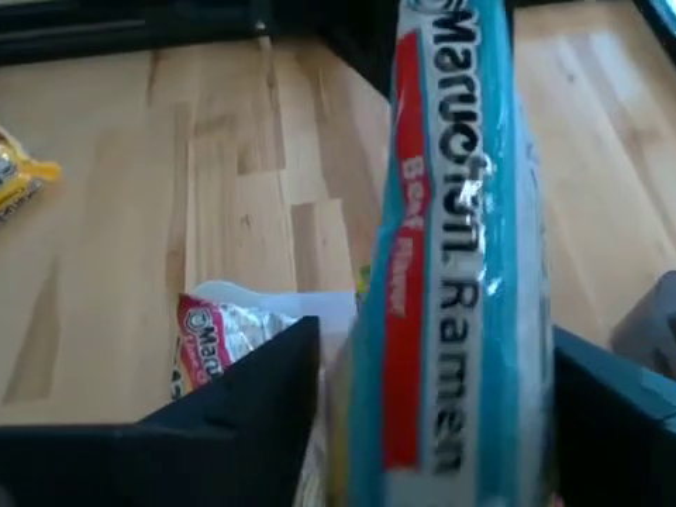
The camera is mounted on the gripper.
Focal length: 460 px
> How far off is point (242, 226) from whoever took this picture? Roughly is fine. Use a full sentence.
The range from the camera to point (242, 226) is 40 centimeters.
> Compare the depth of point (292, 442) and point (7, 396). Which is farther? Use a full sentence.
Between point (7, 396) and point (292, 442), the one that lies farther from the camera is point (7, 396).
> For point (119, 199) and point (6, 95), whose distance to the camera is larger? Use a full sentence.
Of point (119, 199) and point (6, 95), the more remote from the camera is point (6, 95).
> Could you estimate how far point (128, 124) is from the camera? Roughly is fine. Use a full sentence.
Along the camera's viewing axis, point (128, 124) is 46 centimeters out.
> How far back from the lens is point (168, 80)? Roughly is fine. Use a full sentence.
In camera coordinates, point (168, 80) has a depth of 48 centimeters.
